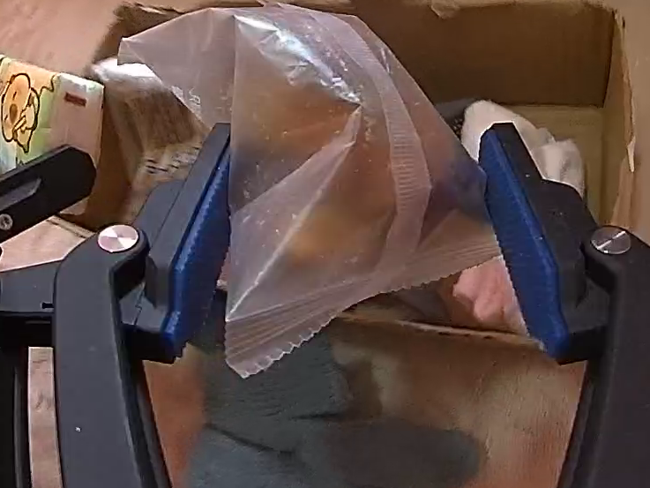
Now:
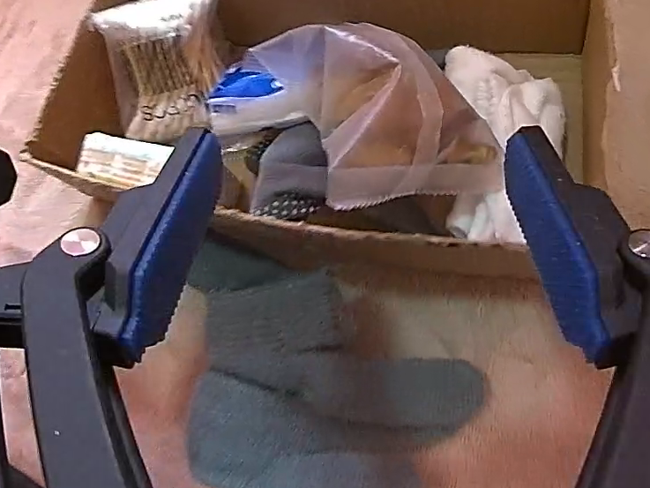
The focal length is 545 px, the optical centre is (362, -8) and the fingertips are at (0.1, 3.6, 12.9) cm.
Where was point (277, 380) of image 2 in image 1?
[273, 441]
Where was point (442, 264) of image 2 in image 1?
[446, 341]
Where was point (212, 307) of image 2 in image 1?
[210, 370]
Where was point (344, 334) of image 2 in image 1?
[340, 404]
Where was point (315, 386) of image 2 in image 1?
[310, 448]
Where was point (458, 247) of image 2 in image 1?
[465, 331]
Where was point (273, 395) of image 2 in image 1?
[269, 455]
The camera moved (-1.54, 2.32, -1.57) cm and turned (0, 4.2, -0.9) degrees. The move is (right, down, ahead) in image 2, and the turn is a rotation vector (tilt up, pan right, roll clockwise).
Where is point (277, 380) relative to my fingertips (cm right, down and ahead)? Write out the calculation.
In image 1: (273, 441)
Lens distortion: too large to triangulate
Estimated depth ≈ 16.1 cm
Right of the camera ≈ -3.1 cm
Down from the camera ≈ 14.2 cm
Offset = (right, down, depth) − fingertips = (-3.1, 14.2, 16.1) − (0.1, 3.6, 12.9) = (-3.2, 10.6, 3.2) cm
Between the fingers? no
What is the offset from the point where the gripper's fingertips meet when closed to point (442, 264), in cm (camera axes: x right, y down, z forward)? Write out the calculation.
In image 1: (446, 341)
Lens distortion: too large to triangulate
Estimated depth ≈ 18.2 cm
Right of the camera ≈ 2.9 cm
Down from the camera ≈ 10.0 cm
Offset = (right, down, depth) − fingertips = (2.9, 10.0, 18.2) − (0.1, 3.6, 12.9) = (2.8, 6.4, 5.3) cm
Between the fingers? no
